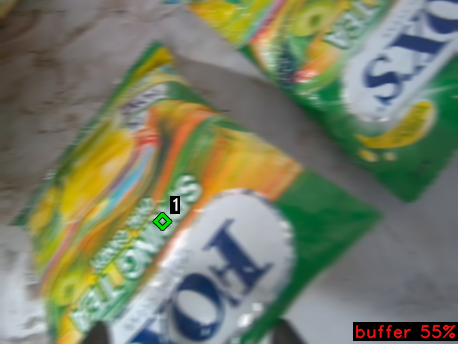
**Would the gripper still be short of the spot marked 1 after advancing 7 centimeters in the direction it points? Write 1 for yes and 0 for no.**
0

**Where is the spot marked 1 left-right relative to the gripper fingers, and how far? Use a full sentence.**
Seen from the wrist camera, the spot marked 1 is offset from the fingertips by 1.0 centimeters to the left.

